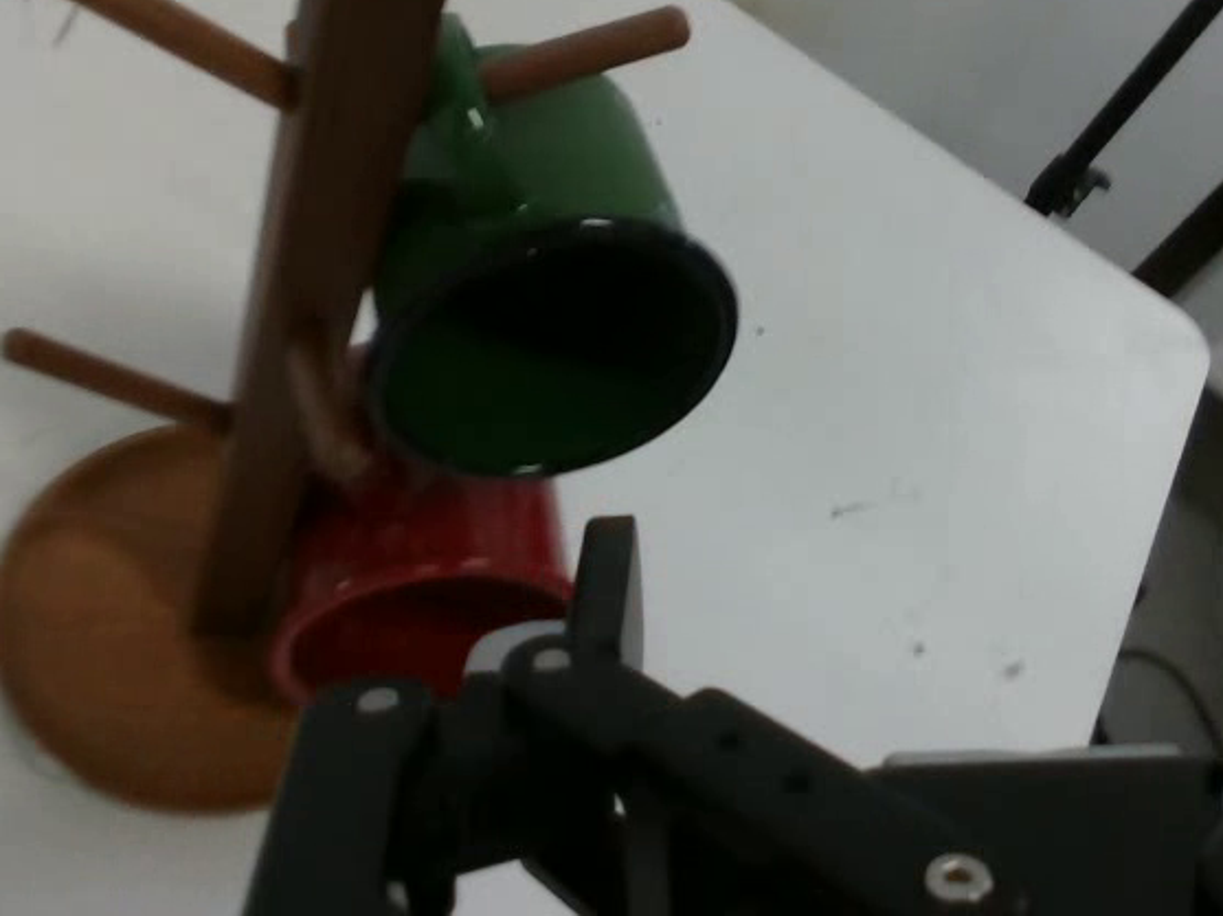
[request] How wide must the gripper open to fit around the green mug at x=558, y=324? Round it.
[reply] 8 centimetres
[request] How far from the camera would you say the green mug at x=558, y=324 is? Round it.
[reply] 35 centimetres
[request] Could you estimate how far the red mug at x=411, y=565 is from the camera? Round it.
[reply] 37 centimetres
